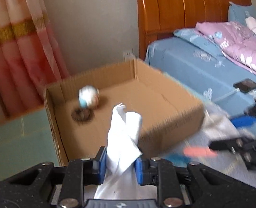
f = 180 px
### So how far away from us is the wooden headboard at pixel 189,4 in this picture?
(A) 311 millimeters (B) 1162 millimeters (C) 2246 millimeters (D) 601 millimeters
(B) 1162 millimeters

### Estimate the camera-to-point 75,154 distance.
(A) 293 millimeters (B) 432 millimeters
(A) 293 millimeters

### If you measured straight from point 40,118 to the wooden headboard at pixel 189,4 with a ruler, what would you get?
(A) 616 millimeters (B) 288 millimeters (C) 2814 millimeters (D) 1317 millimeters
(D) 1317 millimeters

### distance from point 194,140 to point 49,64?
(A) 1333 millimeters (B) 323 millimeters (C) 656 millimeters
(C) 656 millimeters

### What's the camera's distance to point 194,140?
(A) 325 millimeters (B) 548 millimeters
(A) 325 millimeters

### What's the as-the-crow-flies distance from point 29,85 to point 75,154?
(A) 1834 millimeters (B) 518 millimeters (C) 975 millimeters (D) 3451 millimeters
(B) 518 millimeters

